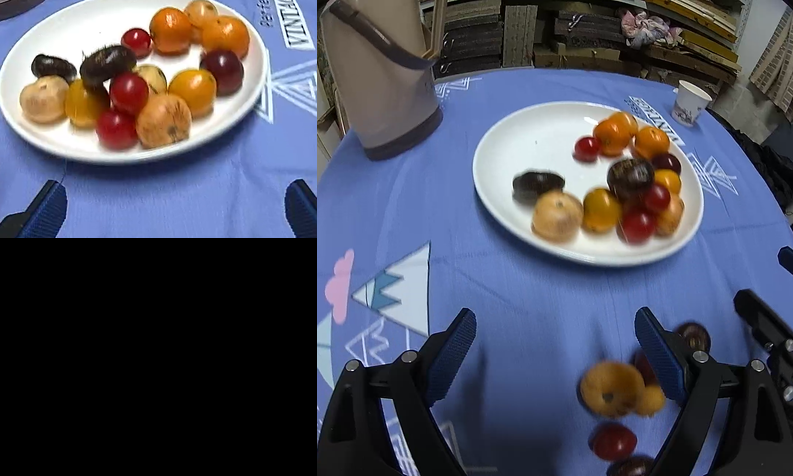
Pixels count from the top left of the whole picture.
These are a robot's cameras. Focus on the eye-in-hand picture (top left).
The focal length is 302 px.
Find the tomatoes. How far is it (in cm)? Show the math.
Pixel: (129, 92)
Endpoints: (116, 110), (140, 76)
Apparent size = √((140 - 116)² + (110 - 76)²) = 42 px
Actual size ≈ 2.9 cm
Depth = focal length · actual size / apparent size = 302 · 2.9 / 42 = 20.9 cm
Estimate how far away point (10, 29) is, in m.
0.39
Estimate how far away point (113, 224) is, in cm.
19.4
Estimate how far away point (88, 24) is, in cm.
35.4
